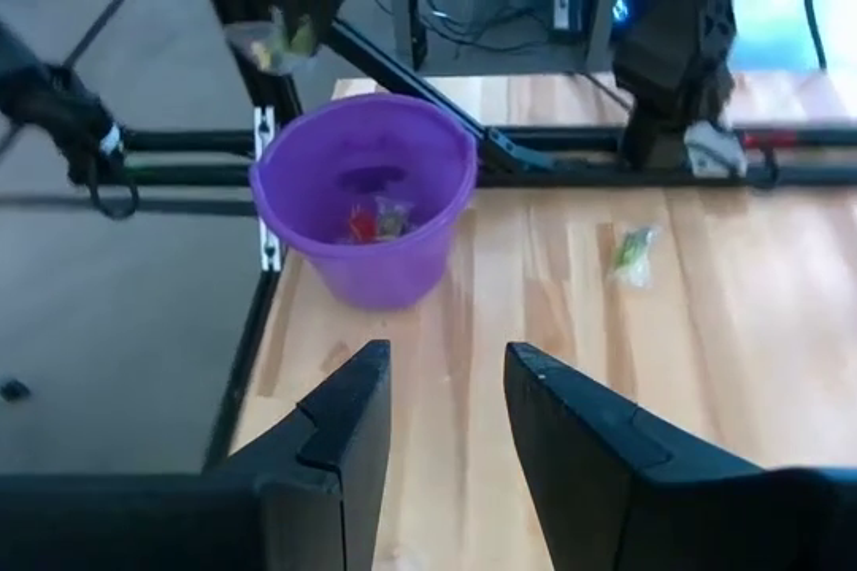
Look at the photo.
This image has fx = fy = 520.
Q: Sweeping the purple cup at <365, 189> away from the green-wrapped sweet at <634, 251> means moving it which way in the image, right or left?
A: left
Q: Which horizontal direction in the image must a gripper holding the purple cup at <365, 189> go to deliver it to the green-wrapped sweet at <634, 251>, right or left?
A: right
